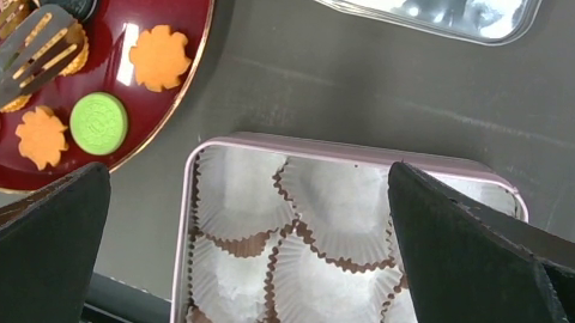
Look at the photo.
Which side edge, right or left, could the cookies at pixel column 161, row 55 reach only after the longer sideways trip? right
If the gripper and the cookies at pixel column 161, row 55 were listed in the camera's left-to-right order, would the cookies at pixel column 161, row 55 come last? no
